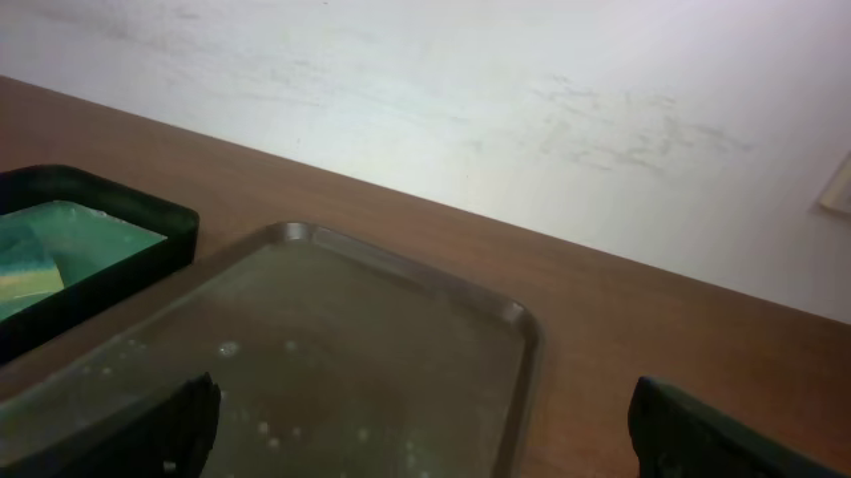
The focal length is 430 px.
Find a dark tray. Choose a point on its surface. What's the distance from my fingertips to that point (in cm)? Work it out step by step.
Where the fingertips would meet: pixel (420, 395), depth: about 9.5 cm
Dark tray: pixel (367, 357), depth: about 33.8 cm
Forward = object depth - fingertip depth = 33.8 - 9.5 = 24.3 cm
Right of the fingertips: about -4.2 cm
Down from the fingertips: about 6.0 cm
Distance = sqrt(forward^2 + right^2 + down^2) = sqrt(24.3^2 + (-4.2)^2 + 6.0^2) = 25.4 cm
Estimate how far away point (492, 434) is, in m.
0.299
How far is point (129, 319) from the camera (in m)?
0.319
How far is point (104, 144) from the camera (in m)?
0.589
